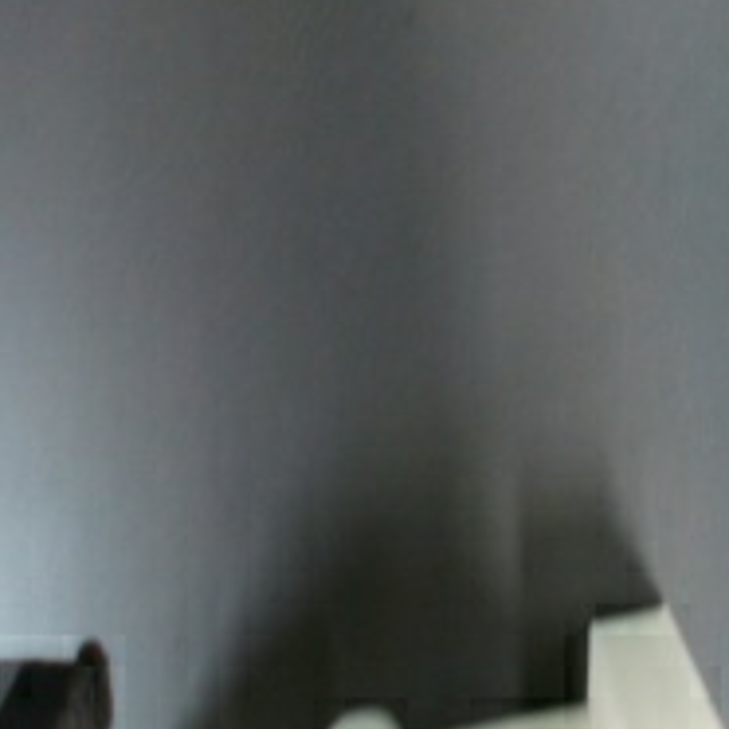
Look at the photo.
Prompt: I'm trying to figure out if pixel 421,1 or pixel 154,578 is closer to the camera. Which?
a) pixel 154,578
b) pixel 421,1
Response: b

Prompt: distance camera pixel 703,319
a) 208 mm
b) 142 mm
c) 97 mm
Response: b

Prompt: Compute the depth of pixel 135,52 in camera coordinates.
a) 245 mm
b) 121 mm
Response: b

Prompt: Let me know the depth of pixel 186,358.
a) 217 mm
b) 135 mm
c) 85 mm
Response: b

Prompt: Find the depth of pixel 315,119.
a) 40 mm
b) 71 mm
c) 126 mm
Response: c

Prompt: I want to know how far pixel 186,358 is from pixel 315,119.
a) 27 mm
b) 18 mm
c) 12 mm
d) 41 mm
Response: d

Prompt: distance from camera to pixel 582,96?
a) 63 mm
b) 31 mm
c) 129 mm
d) 265 mm
Response: c

